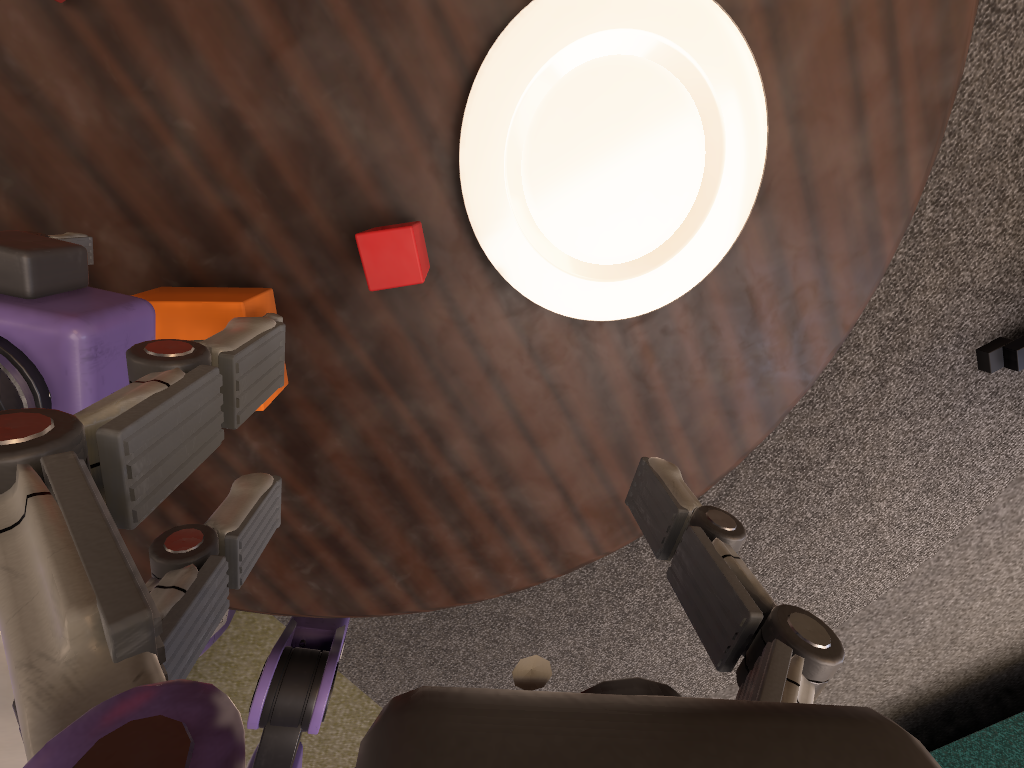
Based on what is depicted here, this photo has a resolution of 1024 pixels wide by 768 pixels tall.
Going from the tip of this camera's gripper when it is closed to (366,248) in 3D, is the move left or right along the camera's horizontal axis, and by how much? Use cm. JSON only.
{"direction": "left", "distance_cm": 8.6}

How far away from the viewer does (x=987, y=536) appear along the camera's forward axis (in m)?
1.29

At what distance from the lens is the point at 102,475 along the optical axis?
7.3cm

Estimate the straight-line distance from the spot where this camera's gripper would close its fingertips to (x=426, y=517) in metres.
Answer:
0.37

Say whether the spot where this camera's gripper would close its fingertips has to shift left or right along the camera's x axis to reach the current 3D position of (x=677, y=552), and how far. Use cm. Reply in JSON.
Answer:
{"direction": "right", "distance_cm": 6.3}

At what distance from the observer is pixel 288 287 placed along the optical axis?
0.39 meters

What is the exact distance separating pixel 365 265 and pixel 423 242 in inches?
2.84

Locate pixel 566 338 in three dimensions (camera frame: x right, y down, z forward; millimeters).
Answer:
(53, -44, 435)

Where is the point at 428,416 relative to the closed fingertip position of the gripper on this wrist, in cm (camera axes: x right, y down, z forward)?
(-6.9, 0.6, 29.9)

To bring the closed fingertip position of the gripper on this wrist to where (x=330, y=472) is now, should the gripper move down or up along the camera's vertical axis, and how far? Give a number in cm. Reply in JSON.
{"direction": "down", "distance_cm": 6.4}

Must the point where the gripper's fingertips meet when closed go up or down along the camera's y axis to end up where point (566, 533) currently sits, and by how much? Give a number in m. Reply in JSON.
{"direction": "down", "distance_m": 0.149}

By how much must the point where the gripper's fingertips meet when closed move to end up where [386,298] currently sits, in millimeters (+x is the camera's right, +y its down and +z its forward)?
(-98, -103, 250)

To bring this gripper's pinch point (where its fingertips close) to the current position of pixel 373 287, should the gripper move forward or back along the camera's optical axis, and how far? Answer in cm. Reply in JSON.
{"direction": "forward", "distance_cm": 16.8}

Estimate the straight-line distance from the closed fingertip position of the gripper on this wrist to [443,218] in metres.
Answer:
0.29

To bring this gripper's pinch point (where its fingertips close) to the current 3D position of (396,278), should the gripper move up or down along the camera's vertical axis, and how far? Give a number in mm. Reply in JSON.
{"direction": "up", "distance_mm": 102}

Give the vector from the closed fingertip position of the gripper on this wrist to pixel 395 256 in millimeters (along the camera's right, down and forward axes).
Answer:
(-67, -116, 162)

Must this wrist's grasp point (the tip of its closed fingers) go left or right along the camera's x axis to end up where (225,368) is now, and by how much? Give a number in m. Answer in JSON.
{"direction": "left", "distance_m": 0.052}

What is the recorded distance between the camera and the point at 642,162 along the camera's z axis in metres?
0.38

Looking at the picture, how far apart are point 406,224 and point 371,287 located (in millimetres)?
57

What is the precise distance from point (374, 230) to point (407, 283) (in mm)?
42
